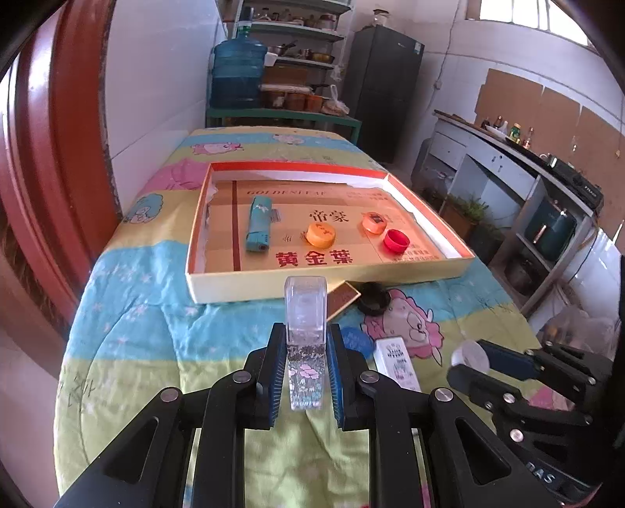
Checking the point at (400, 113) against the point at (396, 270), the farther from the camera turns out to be the point at (400, 113).
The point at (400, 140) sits 2180 millimeters from the camera.
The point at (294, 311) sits 115 millimeters from the camera.
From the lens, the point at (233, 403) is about 65 millimeters away.
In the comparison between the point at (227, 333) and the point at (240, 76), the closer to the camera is the point at (227, 333).
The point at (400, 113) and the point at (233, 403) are 2576 millimeters apart.
